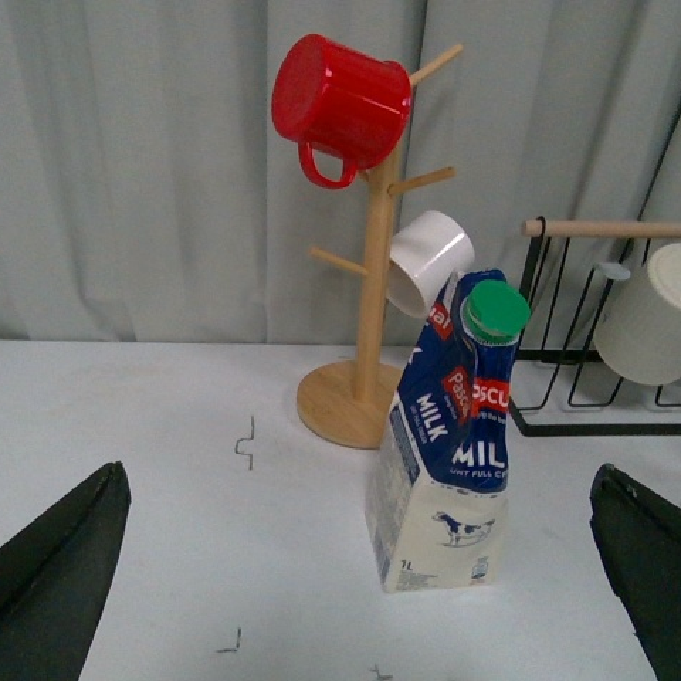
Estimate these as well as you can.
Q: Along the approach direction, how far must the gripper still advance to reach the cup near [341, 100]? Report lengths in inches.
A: about 11.9 in
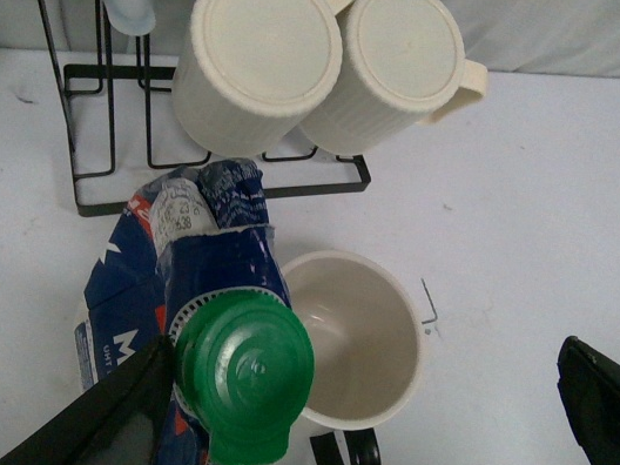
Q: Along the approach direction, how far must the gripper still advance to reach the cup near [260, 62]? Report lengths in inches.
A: about 6.1 in
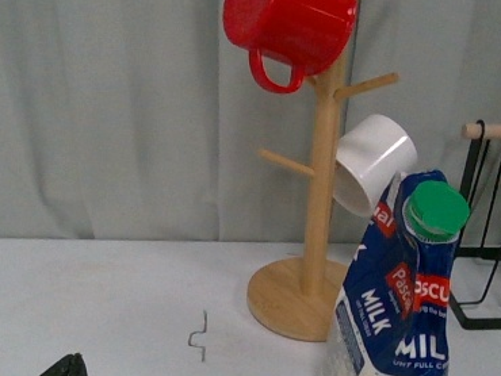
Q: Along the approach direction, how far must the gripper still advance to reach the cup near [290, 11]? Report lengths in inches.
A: about 11.9 in
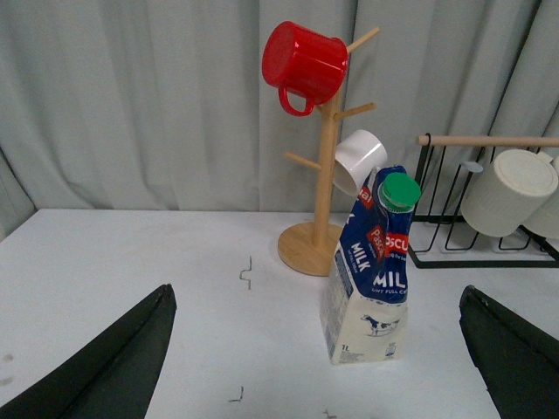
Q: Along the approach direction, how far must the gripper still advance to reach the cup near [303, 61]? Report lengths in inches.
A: about 11.8 in
